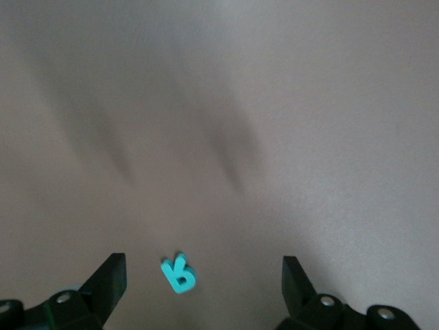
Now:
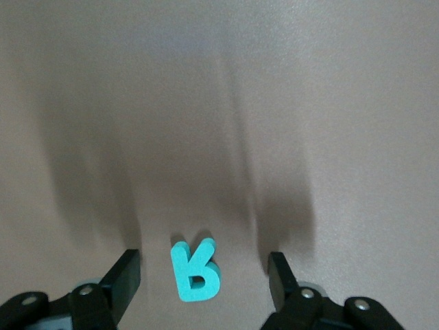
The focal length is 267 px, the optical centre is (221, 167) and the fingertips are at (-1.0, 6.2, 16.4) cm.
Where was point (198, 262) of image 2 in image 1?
[179, 270]
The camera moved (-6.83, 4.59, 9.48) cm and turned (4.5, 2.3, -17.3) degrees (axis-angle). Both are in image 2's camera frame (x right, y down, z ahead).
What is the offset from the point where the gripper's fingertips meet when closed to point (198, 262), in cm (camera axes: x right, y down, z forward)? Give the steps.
Match in image 1: (179, 270)
Lens distortion: small
Corrected for the turn = (179, 270) rotated by (-4.5, -2.3, 17.3) degrees = (133, 276)
Parallax in x = 133 - 198 = -65 px
Pixels from centre = 133 - 221 = -88 px
Depth = (focal length · move right - pixels from centre · move ahead) / parallax = (267 · (-6.83) - (-88) · 9.48) / (-65) = (-1823.61 - (-834.24)) / (-65) = -989.37 / (-65) = 15.2 cm
Right of the camera = (x - centre x) · depth / focal length = (198 - 221) · 15.2 / 267 = -1.3 cm
Down from the camera = (y - centre y) · depth / focal length = (262 - 167) · 15.2 / 267 = 5.4 cm
Offset = (right, down, depth) - fingertips = (-1.3, 5.4, 15.2) - (-1.0, 6.2, 16.4) = (-0.3, -0.8, -1.2) cm
If I closed now, would that point be between the fingertips? yes
